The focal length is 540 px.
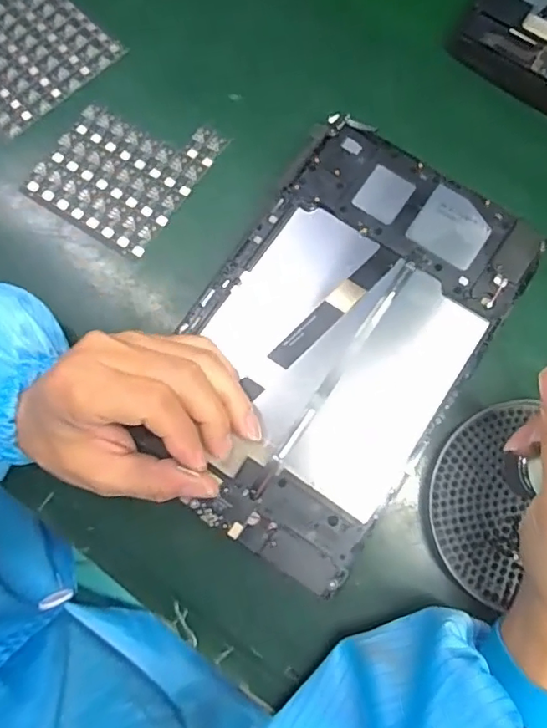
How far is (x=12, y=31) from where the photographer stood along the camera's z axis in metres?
0.394

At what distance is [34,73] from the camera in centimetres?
38.5

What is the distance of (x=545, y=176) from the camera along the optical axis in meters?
0.338

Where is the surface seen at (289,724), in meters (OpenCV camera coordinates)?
(0.010, 0.181, 0.273)

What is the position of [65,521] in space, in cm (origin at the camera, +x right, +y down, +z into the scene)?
(-11.5, 9.0, 32.4)

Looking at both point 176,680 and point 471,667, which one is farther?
point 176,680

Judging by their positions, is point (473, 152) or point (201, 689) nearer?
point (473, 152)

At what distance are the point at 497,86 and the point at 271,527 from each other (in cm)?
32.0

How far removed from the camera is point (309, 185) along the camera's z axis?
1.054 ft

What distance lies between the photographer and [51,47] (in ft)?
1.269

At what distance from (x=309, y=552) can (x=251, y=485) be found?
4.6cm

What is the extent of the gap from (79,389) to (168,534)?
0.126 m

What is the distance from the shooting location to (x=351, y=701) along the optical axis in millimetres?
265

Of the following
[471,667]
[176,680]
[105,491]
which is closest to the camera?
[471,667]

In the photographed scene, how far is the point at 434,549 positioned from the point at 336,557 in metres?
0.057

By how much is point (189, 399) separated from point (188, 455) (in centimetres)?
2.6

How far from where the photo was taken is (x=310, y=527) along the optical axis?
0.919 ft

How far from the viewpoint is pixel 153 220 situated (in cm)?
35.6

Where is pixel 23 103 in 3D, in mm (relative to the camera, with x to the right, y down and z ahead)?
(-163, -174, 382)

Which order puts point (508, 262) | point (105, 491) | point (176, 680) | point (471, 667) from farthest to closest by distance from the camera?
point (176, 680), point (508, 262), point (105, 491), point (471, 667)

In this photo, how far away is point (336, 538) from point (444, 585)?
0.067 m

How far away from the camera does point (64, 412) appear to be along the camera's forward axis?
0.243 meters
